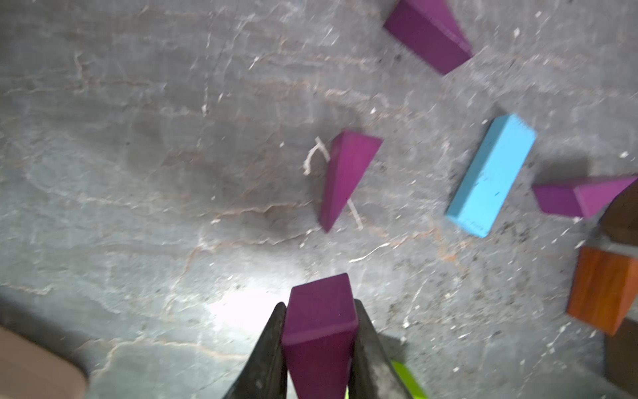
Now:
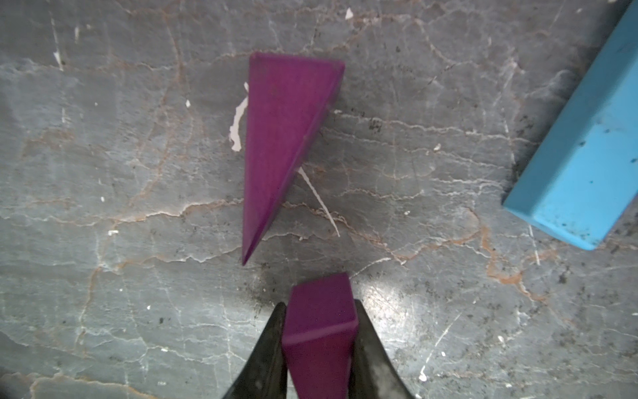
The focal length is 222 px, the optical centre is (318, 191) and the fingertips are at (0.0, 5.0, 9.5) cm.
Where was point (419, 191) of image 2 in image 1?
[404, 205]
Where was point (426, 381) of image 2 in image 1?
[408, 327]
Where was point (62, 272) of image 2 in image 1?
[168, 249]
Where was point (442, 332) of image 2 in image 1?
[416, 292]
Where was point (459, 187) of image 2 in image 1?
[424, 204]
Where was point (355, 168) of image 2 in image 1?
[372, 190]
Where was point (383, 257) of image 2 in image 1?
[385, 243]
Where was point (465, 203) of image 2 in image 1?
[427, 213]
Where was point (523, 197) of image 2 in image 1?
[453, 209]
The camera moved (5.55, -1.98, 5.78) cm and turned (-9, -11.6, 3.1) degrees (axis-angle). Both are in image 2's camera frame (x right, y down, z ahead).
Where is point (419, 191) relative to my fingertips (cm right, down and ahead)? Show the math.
Match in image 1: (404, 205)
Lens distortion: small
Without the rotation = (404, 205) rotated by (9, 11.6, -3.1) degrees = (461, 163)
Shift in x = 461 - 419 = 42 px
Pixels from centre = 461 - 318 = 143 px
Depth = (focal length * move right - pixels from centre * move ahead) / shift = (222 * 5.55 - 143 * 5.78) / 42 = (1232.1 - 826.54) / 42 = 405.56 / 42 = 9.7 cm
Right of the camera = (x - centre x) * depth / focal length = (419 - 318) * 9.7 / 222 = 4.4 cm
Down from the camera = (y - centre y) * depth / focal length = (191 - 191) * 9.7 / 222 = 0.0 cm
Offset = (right, down, depth) - fingertips = (4.4, 0.0, 9.7) - (0.0, 5.0, 9.5) = (4.4, -5.0, 0.2) cm
Between the fingers? no
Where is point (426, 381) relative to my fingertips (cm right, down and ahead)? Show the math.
Match in image 1: (408, 327)
Lens distortion: small
Without the rotation = (408, 327) rotated by (9, 11.6, -3.1) degrees = (462, 288)
Shift in y = 288 - 381 = -93 px
Pixels from centre = 288 - 191 = 97 px
Depth = (focal length * move down - pixels from centre * move ahead) / shift = (222 * (-1.98) - 97 * 5.78) / (-93) = (-439.56 - 560.66) / (-93) = -1000.22 / (-93) = 10.8 cm
Right of the camera ~ 5.3 cm
Down from the camera ~ 8.7 cm
Offset = (right, down, depth) - fingertips = (5.3, 8.7, 10.8) - (0.0, 5.0, 9.5) = (5.3, 3.7, 1.3) cm
Between the fingers? no
